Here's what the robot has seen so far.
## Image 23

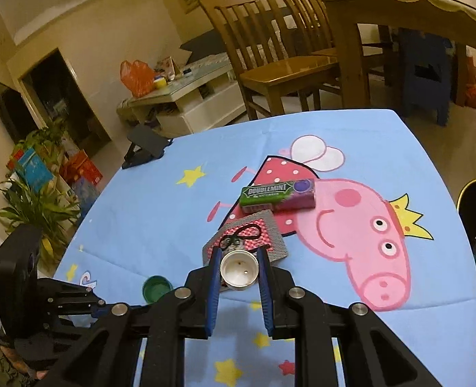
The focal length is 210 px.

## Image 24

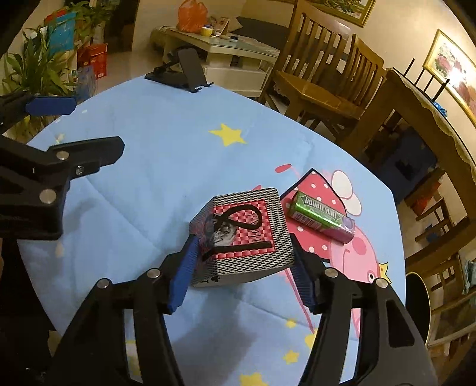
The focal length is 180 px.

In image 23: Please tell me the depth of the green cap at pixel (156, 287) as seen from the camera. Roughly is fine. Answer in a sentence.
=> The green cap at pixel (156, 287) appears at a camera distance of 194 mm.
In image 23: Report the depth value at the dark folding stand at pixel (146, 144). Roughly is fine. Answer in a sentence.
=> The dark folding stand at pixel (146, 144) lies at roughly 431 mm from the camera.
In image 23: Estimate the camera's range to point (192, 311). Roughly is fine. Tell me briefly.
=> Along the camera's viewing axis, point (192, 311) is 70 mm out.
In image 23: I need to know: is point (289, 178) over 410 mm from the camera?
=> No.
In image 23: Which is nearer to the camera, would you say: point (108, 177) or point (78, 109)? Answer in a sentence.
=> When point (108, 177) and point (78, 109) are compared by distance to the camera, the closer is point (108, 177).
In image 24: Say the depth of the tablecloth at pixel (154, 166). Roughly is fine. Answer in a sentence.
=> The range from the camera to the tablecloth at pixel (154, 166) is 176 mm.
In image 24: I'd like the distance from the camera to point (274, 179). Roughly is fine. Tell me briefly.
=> The camera sees point (274, 179) at a depth of 214 mm.
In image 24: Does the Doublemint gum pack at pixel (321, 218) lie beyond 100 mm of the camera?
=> Yes.
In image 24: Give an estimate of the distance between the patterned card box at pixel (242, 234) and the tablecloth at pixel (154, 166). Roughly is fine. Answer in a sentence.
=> The 3D distance between the patterned card box at pixel (242, 234) and the tablecloth at pixel (154, 166) comes to 128 mm.
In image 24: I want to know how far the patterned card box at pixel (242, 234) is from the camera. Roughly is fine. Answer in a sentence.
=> The z-distance from the camera to the patterned card box at pixel (242, 234) is 104 mm.
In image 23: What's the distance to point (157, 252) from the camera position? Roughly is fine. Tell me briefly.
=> The distance from the camera to point (157, 252) is 239 mm.
